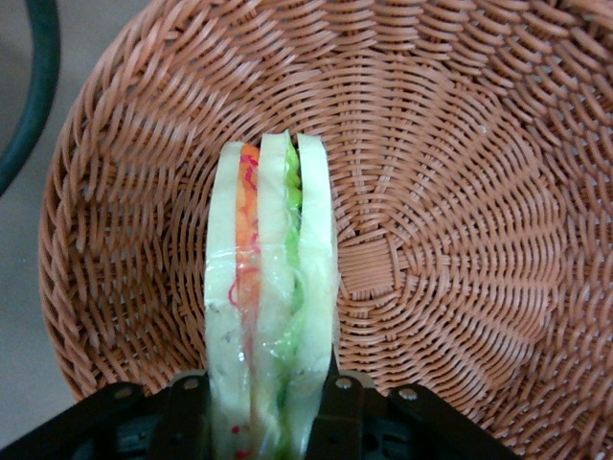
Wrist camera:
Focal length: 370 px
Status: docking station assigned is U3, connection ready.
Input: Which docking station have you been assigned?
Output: I have been assigned docking station U3.
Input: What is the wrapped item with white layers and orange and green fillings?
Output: It is a sandwich in clear wrapping.
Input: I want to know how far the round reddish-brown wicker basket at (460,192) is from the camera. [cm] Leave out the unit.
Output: 19.4
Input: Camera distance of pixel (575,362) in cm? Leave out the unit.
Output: 19.2
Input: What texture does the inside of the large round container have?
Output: It has a woven wicker texture.
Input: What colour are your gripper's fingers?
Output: Black
